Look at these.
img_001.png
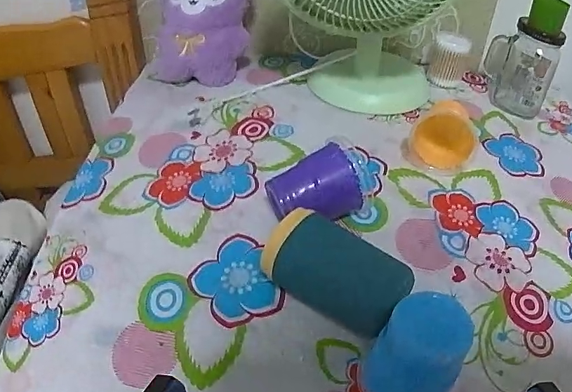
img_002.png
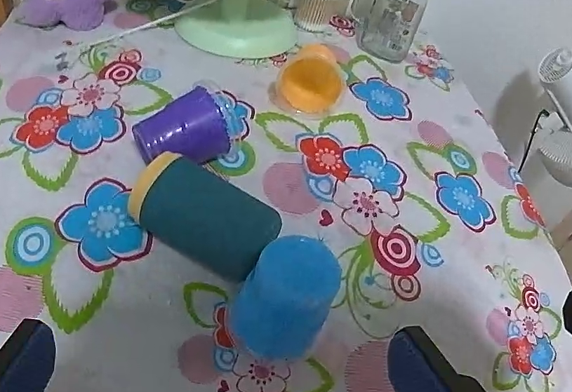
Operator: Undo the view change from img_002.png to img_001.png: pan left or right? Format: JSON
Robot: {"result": "right"}
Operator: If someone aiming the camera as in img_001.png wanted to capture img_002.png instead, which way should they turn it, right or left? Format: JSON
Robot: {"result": "right"}
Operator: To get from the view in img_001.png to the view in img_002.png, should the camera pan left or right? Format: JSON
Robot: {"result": "right"}
